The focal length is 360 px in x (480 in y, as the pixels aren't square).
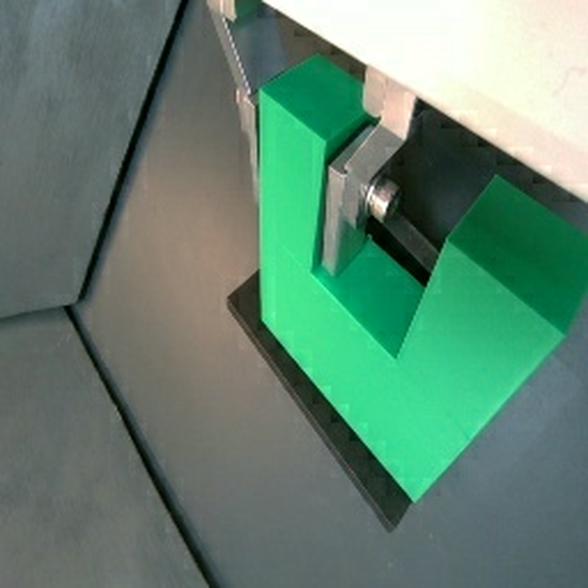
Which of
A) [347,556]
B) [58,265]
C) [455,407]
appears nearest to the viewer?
[455,407]

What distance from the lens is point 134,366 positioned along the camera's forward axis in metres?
0.297

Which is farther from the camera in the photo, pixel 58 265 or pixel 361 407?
pixel 58 265

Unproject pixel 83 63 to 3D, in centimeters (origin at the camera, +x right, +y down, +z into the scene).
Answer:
(-14.7, -12.5, 25.6)

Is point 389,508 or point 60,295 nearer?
point 389,508

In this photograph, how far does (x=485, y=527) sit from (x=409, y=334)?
11.3 centimetres

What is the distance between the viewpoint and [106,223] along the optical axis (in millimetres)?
309

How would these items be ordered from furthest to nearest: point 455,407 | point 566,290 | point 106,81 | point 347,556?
point 106,81 > point 347,556 > point 455,407 > point 566,290

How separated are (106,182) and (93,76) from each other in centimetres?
5.9

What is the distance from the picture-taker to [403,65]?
71 mm

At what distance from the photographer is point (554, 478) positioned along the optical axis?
15.9cm

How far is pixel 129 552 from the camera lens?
0.260 metres

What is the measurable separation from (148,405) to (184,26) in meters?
0.219

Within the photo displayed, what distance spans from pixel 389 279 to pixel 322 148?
51 millimetres

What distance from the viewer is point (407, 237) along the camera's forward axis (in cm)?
13.9

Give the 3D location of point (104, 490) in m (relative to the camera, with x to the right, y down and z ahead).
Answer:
(-0.142, 0.114, 0.275)

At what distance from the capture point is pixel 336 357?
15.0 centimetres

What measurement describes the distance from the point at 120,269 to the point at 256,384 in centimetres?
14.9

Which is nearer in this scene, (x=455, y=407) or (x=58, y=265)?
(x=455, y=407)

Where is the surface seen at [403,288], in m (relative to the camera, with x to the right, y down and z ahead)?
(0.044, -0.002, 0.136)

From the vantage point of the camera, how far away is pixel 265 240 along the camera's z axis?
15.1cm

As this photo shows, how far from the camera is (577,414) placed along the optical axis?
154 millimetres

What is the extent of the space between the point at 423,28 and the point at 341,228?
2.35 inches
